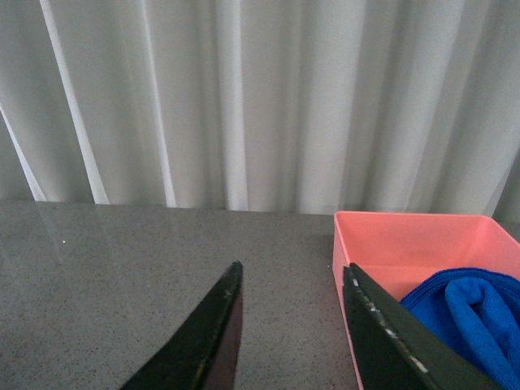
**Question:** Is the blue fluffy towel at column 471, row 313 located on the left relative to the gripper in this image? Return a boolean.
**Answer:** false

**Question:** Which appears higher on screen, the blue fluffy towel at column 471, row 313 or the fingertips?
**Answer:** In the shot, the fingertips appear higher than the blue fluffy towel at column 471, row 313.

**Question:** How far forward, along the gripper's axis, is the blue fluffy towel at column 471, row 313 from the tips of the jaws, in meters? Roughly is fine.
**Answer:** The axial distance from the jaws to the blue fluffy towel at column 471, row 313 is 0.18m.

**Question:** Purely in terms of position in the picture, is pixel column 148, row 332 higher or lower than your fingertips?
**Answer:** In the picture, pixel column 148, row 332 appears lower than the fingertips.

